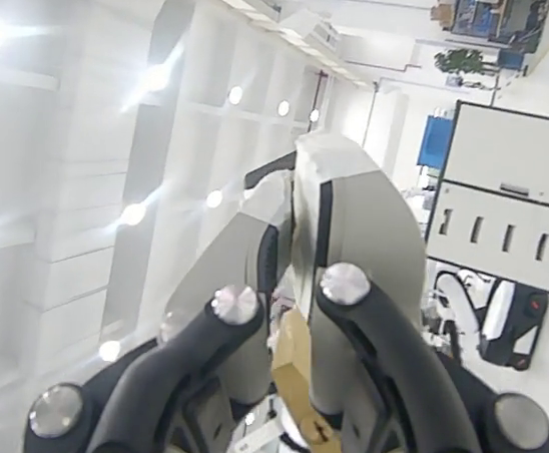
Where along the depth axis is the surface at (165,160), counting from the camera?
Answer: 5.54 meters
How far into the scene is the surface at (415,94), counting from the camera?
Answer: 7.29 meters
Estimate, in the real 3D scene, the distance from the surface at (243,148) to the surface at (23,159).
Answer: 3.55 meters
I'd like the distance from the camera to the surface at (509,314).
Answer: 3.38 meters
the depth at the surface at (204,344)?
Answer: 0.09 meters
